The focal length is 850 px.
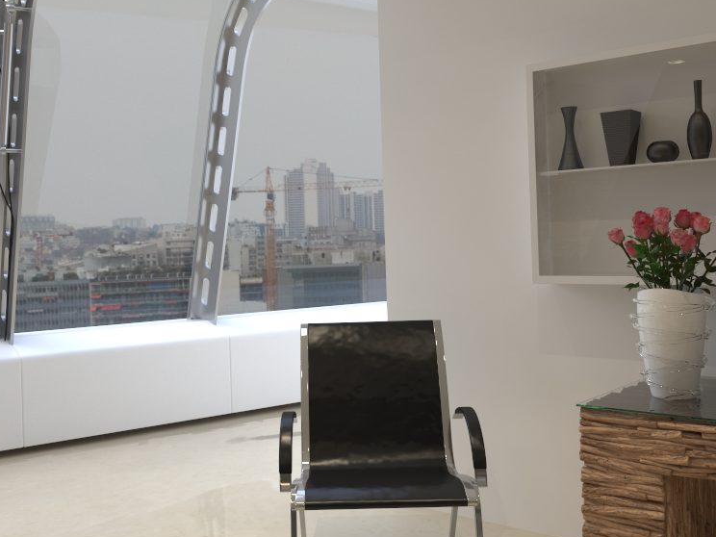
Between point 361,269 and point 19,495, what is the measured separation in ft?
12.6

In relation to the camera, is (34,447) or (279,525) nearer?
(279,525)

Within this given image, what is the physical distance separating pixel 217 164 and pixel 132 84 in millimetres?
882

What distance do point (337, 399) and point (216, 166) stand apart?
3214 millimetres

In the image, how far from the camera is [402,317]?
428 centimetres

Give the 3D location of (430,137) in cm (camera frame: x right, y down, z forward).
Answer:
(35, -63, 412)

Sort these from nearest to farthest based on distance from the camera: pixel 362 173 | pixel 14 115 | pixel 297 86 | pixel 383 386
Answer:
1. pixel 383 386
2. pixel 14 115
3. pixel 297 86
4. pixel 362 173

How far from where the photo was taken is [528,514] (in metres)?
3.90

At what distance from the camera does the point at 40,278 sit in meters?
5.89

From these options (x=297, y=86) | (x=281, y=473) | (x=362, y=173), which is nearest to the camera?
(x=281, y=473)

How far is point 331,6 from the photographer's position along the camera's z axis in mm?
6443

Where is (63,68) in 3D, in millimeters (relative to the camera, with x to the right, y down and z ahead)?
(-1961, -1331, 5559)

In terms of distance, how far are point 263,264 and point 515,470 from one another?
356 centimetres

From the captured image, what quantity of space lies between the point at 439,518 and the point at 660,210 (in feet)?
6.18

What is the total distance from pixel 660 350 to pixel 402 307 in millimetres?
1565

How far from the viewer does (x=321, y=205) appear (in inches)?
284

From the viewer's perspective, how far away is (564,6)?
3669 millimetres

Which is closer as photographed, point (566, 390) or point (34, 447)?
point (566, 390)

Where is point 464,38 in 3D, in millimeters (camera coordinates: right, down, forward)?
(497, -1073, 3980)

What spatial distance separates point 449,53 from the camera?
4.03 m

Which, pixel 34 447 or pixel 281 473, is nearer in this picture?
pixel 281 473

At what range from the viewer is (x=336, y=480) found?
3.18m

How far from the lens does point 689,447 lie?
8.80 feet
